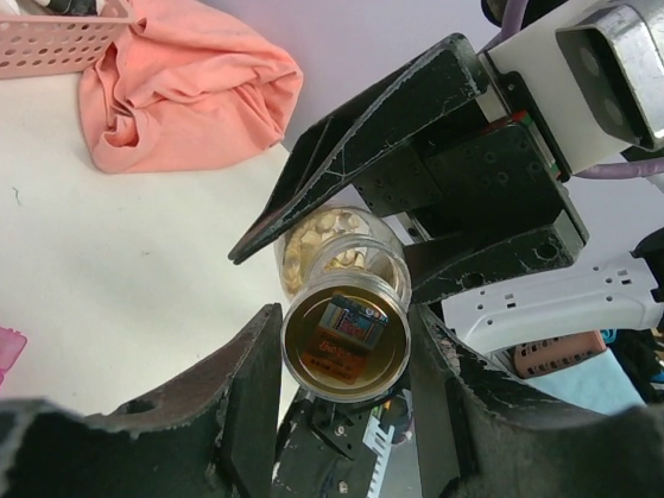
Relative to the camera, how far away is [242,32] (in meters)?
0.630

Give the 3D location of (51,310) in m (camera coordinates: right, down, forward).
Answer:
(-0.215, 0.047, 0.362)

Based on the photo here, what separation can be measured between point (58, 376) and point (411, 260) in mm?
281

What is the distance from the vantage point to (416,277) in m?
0.202

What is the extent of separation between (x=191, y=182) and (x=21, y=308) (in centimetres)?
22.9

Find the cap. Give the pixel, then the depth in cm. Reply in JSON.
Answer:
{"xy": [346, 334], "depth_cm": 13.7}

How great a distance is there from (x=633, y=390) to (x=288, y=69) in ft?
2.428

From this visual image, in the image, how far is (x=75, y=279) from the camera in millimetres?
386

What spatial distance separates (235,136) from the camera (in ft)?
1.982

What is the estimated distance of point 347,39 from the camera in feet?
2.138

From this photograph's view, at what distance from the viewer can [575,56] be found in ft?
0.474

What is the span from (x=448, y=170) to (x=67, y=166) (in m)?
0.376

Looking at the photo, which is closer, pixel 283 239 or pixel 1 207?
pixel 283 239

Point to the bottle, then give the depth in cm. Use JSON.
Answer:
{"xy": [323, 234], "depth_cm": 18.1}

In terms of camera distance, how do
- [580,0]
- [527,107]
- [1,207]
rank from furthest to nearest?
1. [1,207]
2. [527,107]
3. [580,0]

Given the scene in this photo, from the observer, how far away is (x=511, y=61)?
0.167 meters

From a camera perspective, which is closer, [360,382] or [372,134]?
[360,382]

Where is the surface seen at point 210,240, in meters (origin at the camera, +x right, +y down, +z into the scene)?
(-0.131, -0.009, 0.509)

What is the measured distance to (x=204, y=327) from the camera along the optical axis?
0.450m
